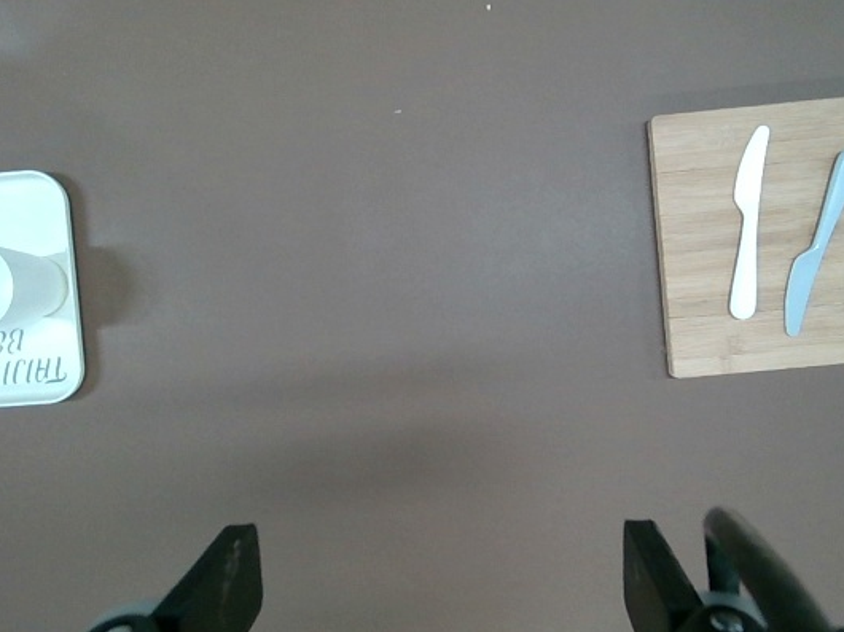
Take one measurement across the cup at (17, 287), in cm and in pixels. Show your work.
Actual size: about 6.3 cm
Edge pixels: (17, 252), (17, 325)
Apparent size = 325 - 252 = 73 px
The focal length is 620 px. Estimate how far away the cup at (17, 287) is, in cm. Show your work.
Depth = focal length * actual size / apparent size = 620 * 6.3 / 73 = 53.5 cm
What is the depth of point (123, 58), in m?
0.576
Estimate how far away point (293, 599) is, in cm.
58.9
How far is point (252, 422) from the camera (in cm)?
58.4
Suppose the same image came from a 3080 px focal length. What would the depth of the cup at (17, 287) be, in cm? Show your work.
Depth = focal length * actual size / apparent size = 3080 * 6.3 / 73 = 265.8 cm
